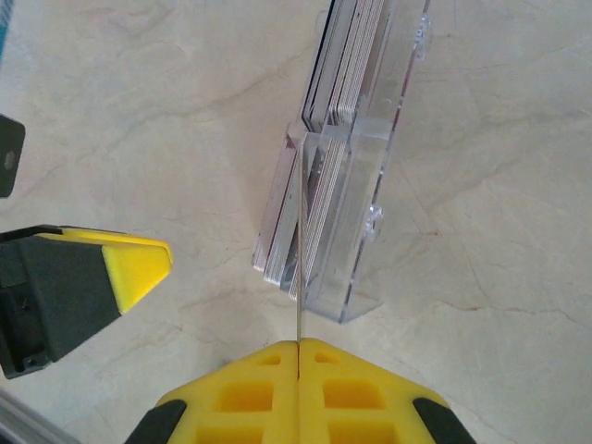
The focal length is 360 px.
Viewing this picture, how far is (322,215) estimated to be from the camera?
0.196 meters

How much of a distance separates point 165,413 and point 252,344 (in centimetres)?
25.1

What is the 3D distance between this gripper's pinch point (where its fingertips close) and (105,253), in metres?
0.122

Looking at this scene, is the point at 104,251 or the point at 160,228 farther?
the point at 160,228

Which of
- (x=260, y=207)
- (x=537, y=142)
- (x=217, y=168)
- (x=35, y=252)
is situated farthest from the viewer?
(x=217, y=168)

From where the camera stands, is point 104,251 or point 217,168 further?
point 217,168

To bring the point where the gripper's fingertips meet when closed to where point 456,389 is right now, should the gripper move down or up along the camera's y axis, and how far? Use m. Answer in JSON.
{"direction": "down", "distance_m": 0.074}

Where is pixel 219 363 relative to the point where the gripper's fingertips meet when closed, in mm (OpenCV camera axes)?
(-64, 86, 220)

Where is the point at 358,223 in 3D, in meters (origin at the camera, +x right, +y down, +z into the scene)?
(0.036, 0.000, 0.194)

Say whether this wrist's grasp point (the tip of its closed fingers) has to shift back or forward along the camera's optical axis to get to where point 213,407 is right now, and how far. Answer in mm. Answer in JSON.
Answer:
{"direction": "back", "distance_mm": 30}

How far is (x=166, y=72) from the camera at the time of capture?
0.376 metres

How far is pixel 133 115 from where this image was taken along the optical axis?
0.391 metres

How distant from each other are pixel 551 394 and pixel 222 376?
231 millimetres

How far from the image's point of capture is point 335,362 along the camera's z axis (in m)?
0.078

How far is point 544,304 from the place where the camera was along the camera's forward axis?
22.0cm

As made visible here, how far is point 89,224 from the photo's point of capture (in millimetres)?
404

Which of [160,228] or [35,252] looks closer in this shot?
[35,252]

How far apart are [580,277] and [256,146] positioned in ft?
0.817

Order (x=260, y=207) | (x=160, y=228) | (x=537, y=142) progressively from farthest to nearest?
1. (x=160, y=228)
2. (x=260, y=207)
3. (x=537, y=142)

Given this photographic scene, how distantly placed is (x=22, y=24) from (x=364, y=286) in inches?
23.37

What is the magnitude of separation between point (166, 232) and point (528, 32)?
0.330m

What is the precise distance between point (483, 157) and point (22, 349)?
28.4 cm

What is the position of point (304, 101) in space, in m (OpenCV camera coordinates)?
(0.008, -0.072, 0.215)

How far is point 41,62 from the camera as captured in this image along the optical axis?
0.479m

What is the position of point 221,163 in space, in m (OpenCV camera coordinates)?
(-0.064, -0.055, 0.334)

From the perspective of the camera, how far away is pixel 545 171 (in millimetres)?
226

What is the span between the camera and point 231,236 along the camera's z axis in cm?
32.1
